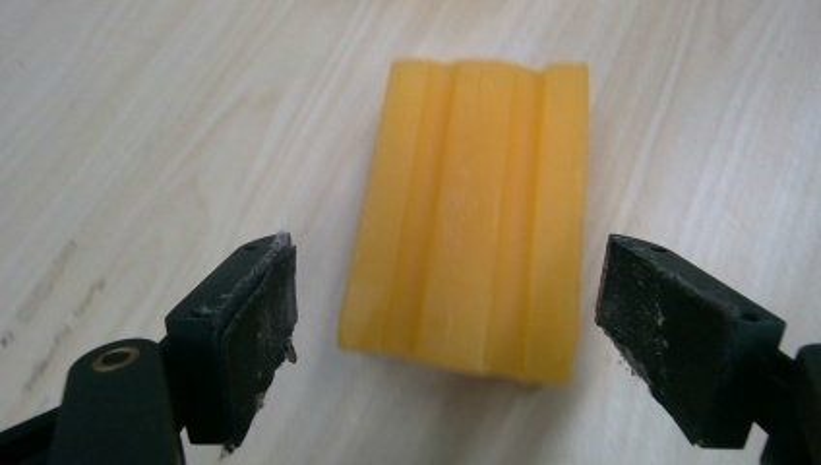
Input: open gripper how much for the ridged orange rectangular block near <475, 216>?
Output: about 69 mm
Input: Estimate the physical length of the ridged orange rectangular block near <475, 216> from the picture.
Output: about 102 mm
